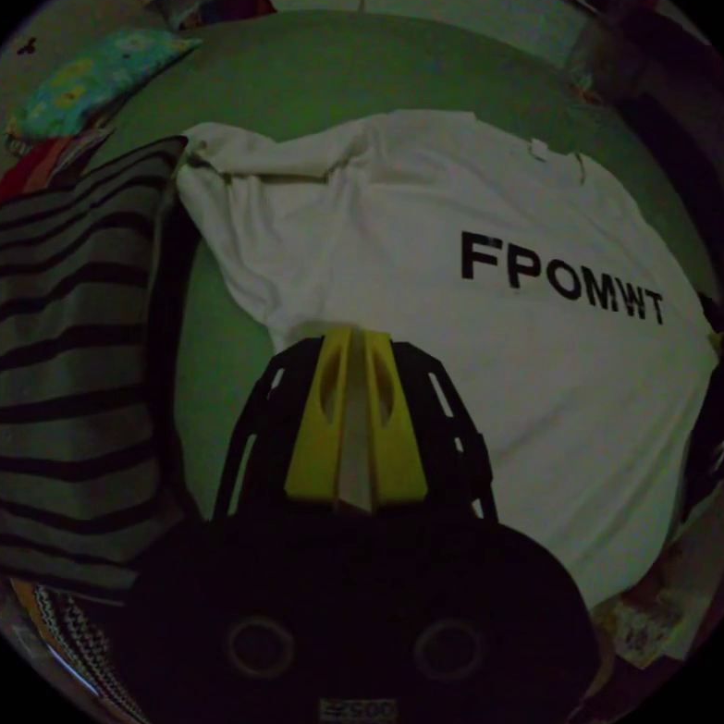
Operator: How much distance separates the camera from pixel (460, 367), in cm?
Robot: roughly 30.8 centimeters
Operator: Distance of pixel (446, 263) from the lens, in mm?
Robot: roughly 320 millimeters
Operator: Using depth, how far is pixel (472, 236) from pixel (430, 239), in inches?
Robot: roughly 2.6 inches
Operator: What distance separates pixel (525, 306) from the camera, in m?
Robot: roughly 0.323 meters
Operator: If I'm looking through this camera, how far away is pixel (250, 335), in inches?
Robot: roughly 11.7 inches
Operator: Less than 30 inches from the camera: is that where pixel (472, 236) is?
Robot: yes
